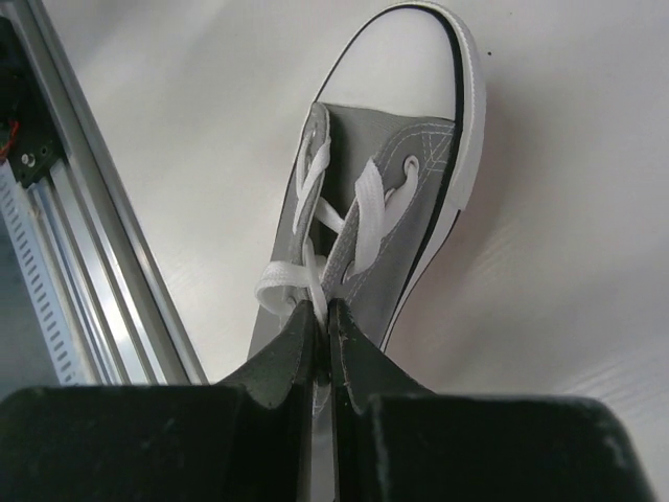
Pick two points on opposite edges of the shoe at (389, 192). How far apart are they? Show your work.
Actual size ≈ 7.4 cm
Opposite edges: (295, 165), (458, 212)
Apparent size = √((458 − 295)² + (212 − 165)²) = 170 px
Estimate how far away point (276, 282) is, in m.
0.150
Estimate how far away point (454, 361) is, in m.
0.238
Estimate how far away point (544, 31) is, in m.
0.223
